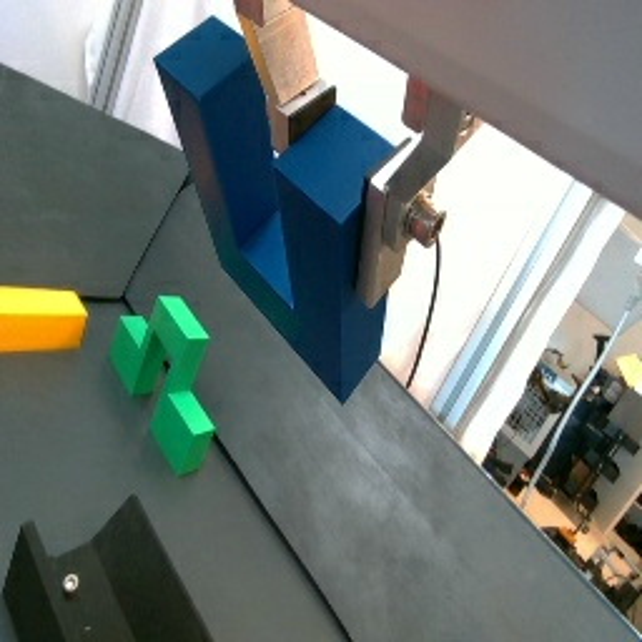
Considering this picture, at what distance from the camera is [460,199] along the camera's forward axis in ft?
1.777

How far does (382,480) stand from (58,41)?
92.9 centimetres

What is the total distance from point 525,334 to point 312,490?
305mm

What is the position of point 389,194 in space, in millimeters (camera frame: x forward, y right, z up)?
(107, 21, 27)

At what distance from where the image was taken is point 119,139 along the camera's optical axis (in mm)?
573

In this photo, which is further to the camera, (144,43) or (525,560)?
(144,43)

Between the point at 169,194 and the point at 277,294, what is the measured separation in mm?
535

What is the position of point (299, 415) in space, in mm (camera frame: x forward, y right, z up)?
(485, -17, -84)

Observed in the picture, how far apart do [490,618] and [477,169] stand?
40.6 cm

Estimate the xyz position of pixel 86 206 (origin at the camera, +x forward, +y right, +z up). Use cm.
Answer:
(52.8, -30.8, 11.9)

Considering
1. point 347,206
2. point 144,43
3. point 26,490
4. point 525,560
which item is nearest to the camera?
point 347,206

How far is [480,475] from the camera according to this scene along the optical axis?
1.470ft

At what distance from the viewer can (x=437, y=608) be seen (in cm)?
39.0

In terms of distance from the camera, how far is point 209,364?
522mm

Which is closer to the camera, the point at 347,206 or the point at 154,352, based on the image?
the point at 347,206

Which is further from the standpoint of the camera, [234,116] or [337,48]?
[337,48]

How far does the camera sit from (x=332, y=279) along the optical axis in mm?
133

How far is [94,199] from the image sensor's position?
21.14 inches

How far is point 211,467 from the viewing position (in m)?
0.447

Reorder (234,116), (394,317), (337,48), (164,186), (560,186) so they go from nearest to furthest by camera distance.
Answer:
1. (234,116)
2. (560,186)
3. (394,317)
4. (164,186)
5. (337,48)

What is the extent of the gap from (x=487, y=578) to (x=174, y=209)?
586 mm

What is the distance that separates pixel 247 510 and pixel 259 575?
62mm

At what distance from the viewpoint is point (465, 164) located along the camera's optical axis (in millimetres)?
539
